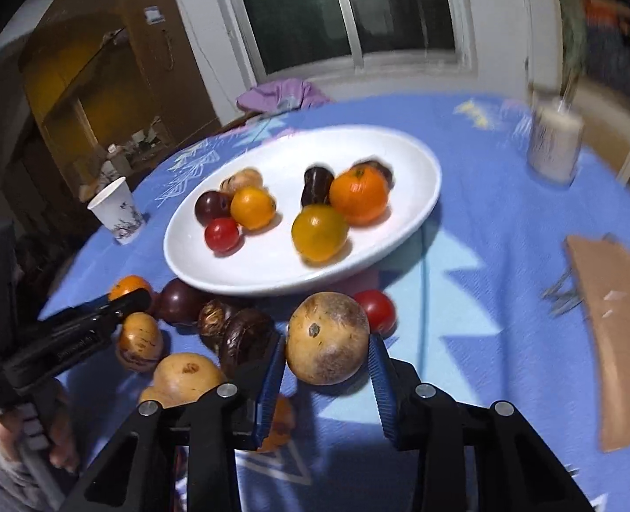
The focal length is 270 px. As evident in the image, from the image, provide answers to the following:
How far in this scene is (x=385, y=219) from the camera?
20.9 cm

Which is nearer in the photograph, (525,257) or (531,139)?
(525,257)

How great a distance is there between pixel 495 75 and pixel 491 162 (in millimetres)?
1196

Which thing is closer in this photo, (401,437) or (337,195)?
(401,437)

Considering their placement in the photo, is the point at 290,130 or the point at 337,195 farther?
the point at 290,130

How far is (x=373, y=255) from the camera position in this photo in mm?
147

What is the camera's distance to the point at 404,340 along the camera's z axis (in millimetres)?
143

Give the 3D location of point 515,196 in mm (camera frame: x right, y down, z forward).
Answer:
(194, -62, 207)

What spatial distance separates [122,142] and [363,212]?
1.92 m

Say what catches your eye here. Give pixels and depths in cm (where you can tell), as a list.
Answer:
- plate (414, 157): 23.6 cm
- window (347, 12)

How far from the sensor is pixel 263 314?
0.15 m

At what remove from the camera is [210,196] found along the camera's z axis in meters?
0.23

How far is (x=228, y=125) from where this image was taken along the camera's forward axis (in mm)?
1060

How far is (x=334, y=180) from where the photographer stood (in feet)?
0.67

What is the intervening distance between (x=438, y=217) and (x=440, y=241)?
31 millimetres

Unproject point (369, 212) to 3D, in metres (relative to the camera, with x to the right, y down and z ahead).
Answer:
(0.039, -0.032, 0.193)

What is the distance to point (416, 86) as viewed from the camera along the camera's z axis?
3.475 ft

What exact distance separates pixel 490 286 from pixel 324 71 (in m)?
1.46
